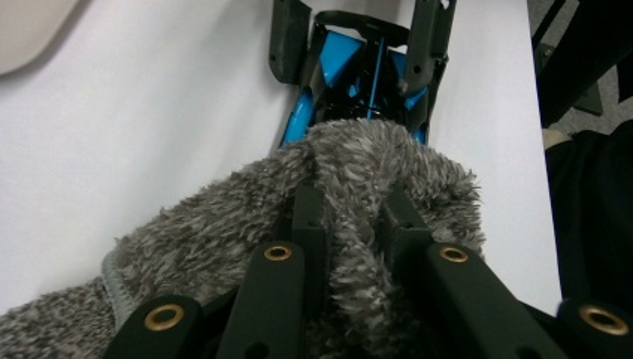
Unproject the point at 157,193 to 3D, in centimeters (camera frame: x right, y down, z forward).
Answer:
(-7.0, 0.6, 14.2)

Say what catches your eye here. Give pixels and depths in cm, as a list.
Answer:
- cloth (373, 171): 8.6 cm

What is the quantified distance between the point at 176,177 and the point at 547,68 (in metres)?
0.472

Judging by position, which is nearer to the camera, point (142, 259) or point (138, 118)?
point (142, 259)

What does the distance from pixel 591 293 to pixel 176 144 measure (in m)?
0.280

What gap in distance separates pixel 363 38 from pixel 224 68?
0.250 ft

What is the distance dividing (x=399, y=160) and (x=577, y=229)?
0.767 feet

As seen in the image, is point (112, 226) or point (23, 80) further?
point (23, 80)

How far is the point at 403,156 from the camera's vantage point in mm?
92

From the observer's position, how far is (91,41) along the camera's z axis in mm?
172

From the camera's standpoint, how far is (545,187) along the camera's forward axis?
173 millimetres

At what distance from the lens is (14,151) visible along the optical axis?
0.141 meters

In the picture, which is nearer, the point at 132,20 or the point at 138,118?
the point at 138,118

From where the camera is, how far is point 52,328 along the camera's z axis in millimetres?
88

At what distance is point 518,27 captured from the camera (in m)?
0.230

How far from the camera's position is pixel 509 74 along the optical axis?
208 mm

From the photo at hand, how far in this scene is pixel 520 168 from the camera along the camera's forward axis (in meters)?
0.176

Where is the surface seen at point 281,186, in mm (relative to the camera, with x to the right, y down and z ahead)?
(-10, 2, 92)
